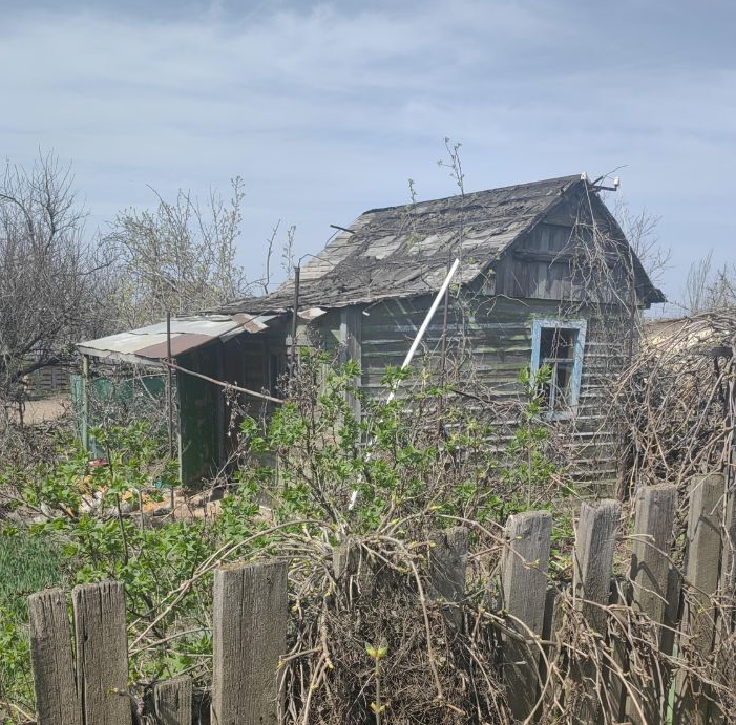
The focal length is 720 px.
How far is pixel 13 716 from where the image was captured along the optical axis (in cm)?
197

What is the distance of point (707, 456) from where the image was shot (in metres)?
2.65

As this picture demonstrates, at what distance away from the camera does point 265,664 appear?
5.60 feet

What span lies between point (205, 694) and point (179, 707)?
3.9 inches

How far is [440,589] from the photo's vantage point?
6.41ft

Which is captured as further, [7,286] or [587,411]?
[7,286]

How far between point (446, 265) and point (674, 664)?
270 inches

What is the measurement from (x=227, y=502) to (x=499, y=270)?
7309 millimetres

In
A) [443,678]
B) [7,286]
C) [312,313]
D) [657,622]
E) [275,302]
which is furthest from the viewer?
[7,286]

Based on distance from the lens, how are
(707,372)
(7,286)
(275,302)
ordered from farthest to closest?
(7,286), (275,302), (707,372)

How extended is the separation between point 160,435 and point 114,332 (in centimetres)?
676

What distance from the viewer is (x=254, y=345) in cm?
1054

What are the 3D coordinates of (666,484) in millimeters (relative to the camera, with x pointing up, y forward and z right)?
(-421, 2470, 1031)

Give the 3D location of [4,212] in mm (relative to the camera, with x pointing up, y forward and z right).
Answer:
(3594, 17128, -8692)

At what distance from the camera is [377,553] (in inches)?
70.9

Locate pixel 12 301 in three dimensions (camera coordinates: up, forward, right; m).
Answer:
(1.11, 13.07, -6.49)

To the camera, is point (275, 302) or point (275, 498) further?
point (275, 302)

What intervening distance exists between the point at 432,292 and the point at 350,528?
20.4 ft

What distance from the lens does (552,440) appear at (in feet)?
13.6

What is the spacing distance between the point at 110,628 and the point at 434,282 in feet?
24.2

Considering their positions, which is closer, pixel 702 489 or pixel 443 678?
pixel 443 678

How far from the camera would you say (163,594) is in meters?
2.55

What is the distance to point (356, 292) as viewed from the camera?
891cm
